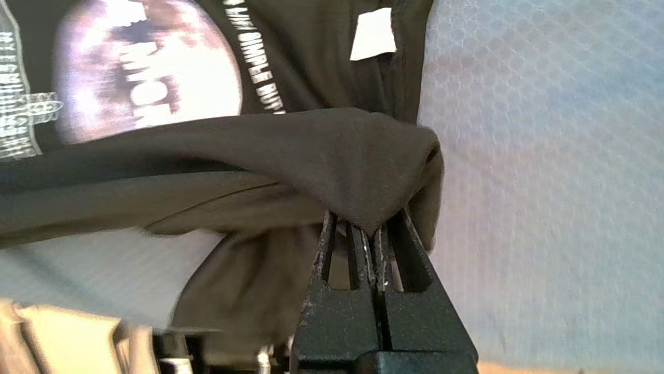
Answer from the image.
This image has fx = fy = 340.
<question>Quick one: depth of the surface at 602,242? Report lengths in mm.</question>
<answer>187</answer>
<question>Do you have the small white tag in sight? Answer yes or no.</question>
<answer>yes</answer>
